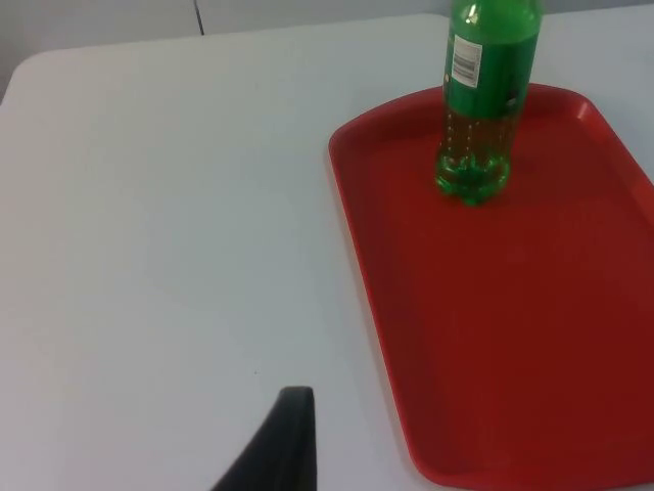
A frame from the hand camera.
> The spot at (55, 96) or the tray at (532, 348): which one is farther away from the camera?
spot at (55, 96)
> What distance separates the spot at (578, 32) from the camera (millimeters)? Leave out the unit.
703
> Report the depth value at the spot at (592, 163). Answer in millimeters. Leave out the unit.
565
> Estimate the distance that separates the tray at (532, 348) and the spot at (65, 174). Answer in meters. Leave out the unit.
0.436
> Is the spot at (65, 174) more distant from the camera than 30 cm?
yes
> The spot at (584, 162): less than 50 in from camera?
yes
